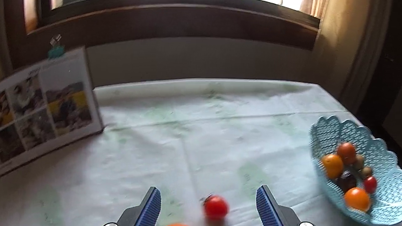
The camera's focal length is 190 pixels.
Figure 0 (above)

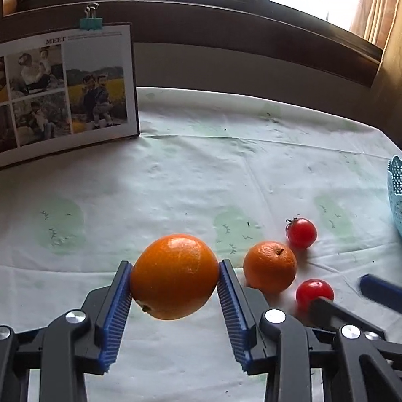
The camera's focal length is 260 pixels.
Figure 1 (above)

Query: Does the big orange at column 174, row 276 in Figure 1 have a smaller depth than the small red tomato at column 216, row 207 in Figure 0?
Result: yes
